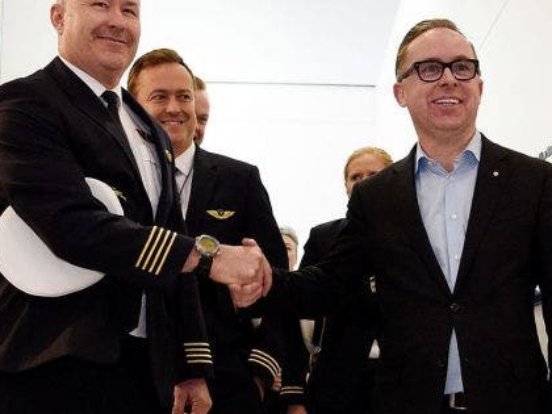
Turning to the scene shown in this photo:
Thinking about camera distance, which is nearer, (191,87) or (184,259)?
(184,259)

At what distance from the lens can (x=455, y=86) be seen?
2180 millimetres

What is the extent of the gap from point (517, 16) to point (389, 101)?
4594 millimetres

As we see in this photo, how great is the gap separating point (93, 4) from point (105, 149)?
1.23ft

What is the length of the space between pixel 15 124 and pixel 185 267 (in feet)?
1.30

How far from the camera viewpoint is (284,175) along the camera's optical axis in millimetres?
9376

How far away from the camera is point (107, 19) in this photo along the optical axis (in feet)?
6.58

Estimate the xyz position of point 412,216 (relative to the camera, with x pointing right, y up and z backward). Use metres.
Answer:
(0.29, -0.02, -2.11)

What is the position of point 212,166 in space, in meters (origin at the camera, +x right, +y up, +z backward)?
(-0.17, 0.11, -2.59)

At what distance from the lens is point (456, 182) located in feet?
7.10

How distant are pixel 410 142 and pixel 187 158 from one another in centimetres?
358

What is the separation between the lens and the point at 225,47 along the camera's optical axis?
360 inches

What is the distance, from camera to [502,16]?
11.1ft

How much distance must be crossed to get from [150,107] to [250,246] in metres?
0.69

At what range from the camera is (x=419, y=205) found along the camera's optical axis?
2.16 metres

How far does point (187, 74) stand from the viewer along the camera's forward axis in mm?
2730

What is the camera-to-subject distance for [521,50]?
311 cm

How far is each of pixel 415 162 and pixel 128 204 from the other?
693 millimetres

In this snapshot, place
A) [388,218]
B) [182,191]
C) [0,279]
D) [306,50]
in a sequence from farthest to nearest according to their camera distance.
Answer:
[306,50]
[182,191]
[388,218]
[0,279]

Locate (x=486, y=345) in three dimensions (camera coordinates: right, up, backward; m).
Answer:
(0.41, -0.27, -1.95)

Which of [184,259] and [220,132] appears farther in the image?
[220,132]

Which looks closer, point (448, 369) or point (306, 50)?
point (448, 369)

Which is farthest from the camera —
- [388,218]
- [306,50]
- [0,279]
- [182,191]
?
[306,50]
